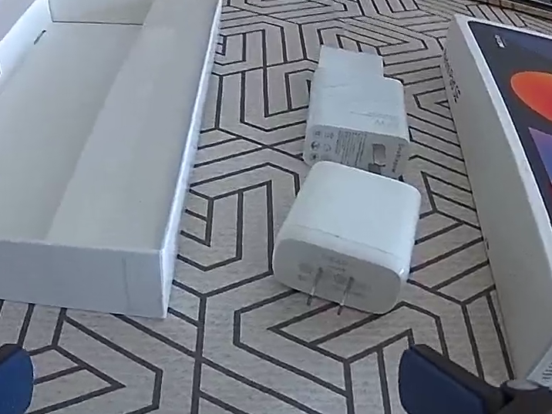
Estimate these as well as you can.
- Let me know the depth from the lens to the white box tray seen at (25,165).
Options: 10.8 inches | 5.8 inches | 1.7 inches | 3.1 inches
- 10.8 inches
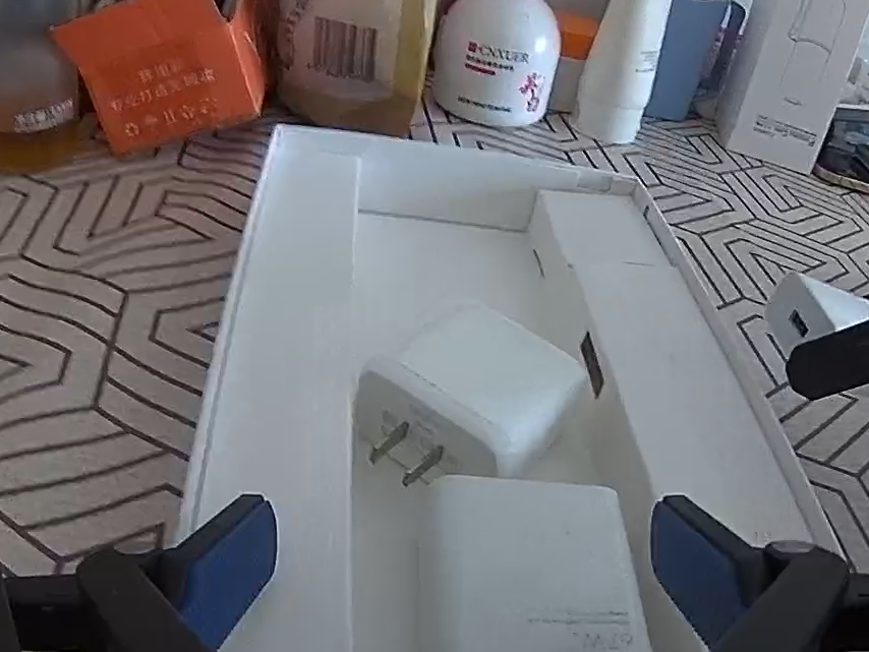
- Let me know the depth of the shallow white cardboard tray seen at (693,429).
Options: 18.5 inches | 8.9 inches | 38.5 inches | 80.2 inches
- 8.9 inches
